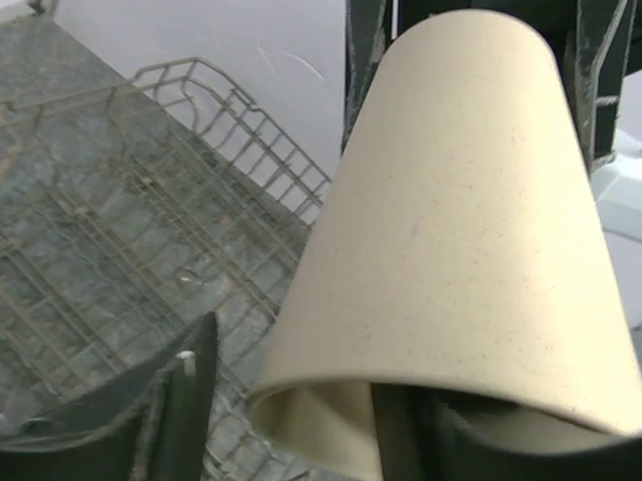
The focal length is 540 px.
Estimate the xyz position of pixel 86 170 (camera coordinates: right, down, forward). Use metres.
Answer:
(-0.270, -0.080, 0.602)

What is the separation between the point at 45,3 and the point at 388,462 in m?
0.85

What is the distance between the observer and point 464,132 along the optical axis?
11.9cm

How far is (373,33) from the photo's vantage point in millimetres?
206

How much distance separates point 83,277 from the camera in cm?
51.9

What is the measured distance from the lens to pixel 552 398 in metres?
0.08

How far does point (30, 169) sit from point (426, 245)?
0.57m

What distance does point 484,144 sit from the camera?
115mm

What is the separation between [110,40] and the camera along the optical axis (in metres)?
0.77

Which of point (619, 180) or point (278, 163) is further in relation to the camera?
point (278, 163)

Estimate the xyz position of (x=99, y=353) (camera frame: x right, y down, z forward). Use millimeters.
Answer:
(-205, 106, 482)

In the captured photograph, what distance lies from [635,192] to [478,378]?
12.88 inches

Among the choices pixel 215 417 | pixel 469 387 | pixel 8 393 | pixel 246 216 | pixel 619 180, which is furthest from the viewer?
pixel 246 216

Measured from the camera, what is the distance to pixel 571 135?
13.7 centimetres

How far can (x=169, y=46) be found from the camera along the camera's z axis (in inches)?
29.75

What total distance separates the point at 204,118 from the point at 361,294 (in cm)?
72.3

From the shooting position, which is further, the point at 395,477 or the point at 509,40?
the point at 509,40

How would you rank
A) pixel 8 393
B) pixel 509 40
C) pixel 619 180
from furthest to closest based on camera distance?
pixel 8 393, pixel 619 180, pixel 509 40

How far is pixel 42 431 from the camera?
0.227 ft

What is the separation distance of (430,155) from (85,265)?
1.608 feet

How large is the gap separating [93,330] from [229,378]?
0.15m

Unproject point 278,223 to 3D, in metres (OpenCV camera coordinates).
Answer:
(-0.061, -0.023, 0.748)
